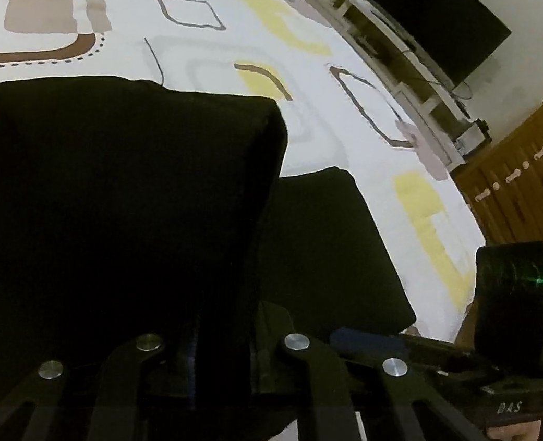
From where the picture was taken, the point at (361, 59) is about 86 centimeters away.
Measured from the camera, the point at (377, 372) is 7 centimeters away.
The difference in camera distance, the point at (288, 47) minus the point at (289, 247), is 32 centimeters.
The picture puts the point at (417, 60) at a depth of 149 centimeters.
From where the picture was taken, the point at (453, 164) is about 148 centimeters away.
Along the camera's viewing axis, the point at (220, 47) is 40 centimeters out.
